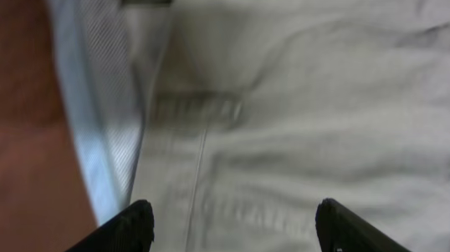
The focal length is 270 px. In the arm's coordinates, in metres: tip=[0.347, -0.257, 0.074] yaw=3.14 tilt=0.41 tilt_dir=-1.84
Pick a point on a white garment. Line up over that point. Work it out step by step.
White garment: at (352, 52)
Spot straight below the gripper: (220, 162)
Offset right in the image ≈ 0.087 m
Offset up in the image ≈ 0.072 m
Image right, in the arm's axes = (cos(yaw), sin(yaw)) = (cos(3.14), sin(3.14)) = (-1.000, 0.002)
Image up, in the arm's axes = (-sin(yaw), cos(yaw)) = (-0.002, -1.000)
Move = offset right × image right + offset up × image up = 0.087 × (-1.000, 0.002) + 0.072 × (-0.002, -1.000) = (-0.087, -0.072) m
Target = tip + move = (0.347, -0.257) + (-0.087, -0.072) = (0.260, -0.329) m
Length of the move = √((-0.087)² + (-0.072)²) = 0.113 m
Lined up already (within 0.02 m)? 0.113 ≥ 0.02, so no
